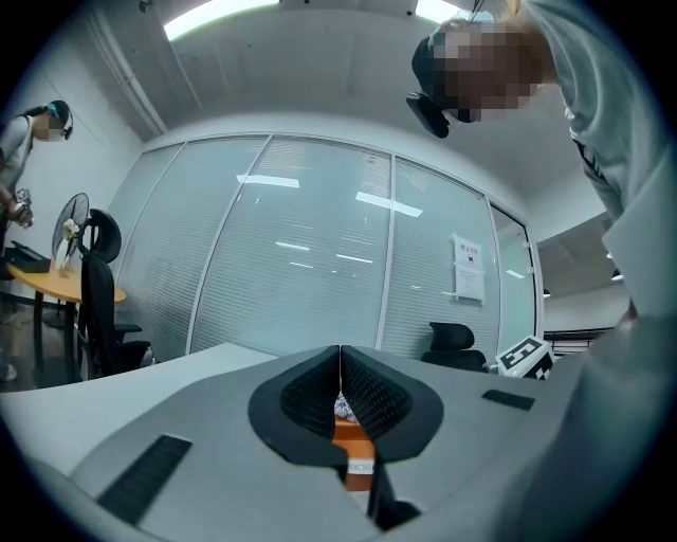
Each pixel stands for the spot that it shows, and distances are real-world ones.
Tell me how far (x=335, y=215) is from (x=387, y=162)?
2.778ft

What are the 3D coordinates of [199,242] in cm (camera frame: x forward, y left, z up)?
(96.4, 106.1, 19.8)

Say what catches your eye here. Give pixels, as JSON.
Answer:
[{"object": "container", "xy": [354, 432]}]

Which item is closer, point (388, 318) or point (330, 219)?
point (388, 318)

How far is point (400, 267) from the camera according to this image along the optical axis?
1092mm

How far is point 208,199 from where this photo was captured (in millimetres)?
1062

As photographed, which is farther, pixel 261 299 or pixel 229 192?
pixel 229 192

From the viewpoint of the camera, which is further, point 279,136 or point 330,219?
point 279,136

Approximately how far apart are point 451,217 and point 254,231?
1686 mm

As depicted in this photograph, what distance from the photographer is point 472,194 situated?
1460 mm

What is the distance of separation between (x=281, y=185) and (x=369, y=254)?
34.54 inches

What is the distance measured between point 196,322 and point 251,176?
121.3cm

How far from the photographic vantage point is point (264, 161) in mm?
1206

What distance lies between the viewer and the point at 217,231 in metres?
0.994

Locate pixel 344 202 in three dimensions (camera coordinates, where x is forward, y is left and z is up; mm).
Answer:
(1165, -29, 508)

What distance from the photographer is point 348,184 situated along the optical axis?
121.8 centimetres

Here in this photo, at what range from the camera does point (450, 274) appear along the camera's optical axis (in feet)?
3.746

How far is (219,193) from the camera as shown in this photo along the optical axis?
1.084m
